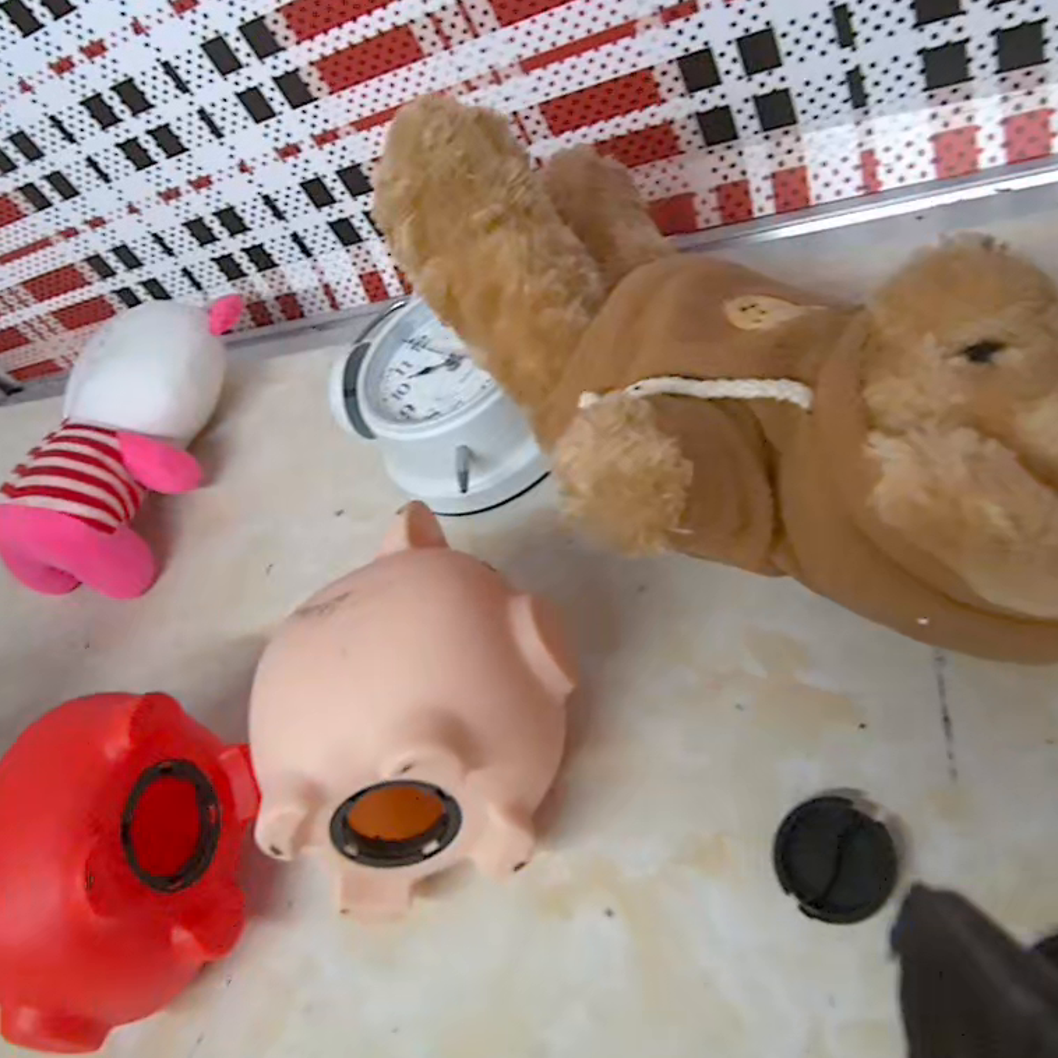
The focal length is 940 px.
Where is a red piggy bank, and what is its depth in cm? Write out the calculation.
Pixel: (106, 838)
Endpoints: (22, 734), (182, 988)
Size in pixels = sqrt((182 - 22)^2 + (988 - 734)^2) = 300 px
True size: about 10.8 cm
Depth = focal length * true size / size in pixels = 940 * 10.8 / 300 = 33.8 cm
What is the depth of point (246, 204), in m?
0.653
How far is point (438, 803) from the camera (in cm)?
31.5
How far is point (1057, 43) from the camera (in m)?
0.432
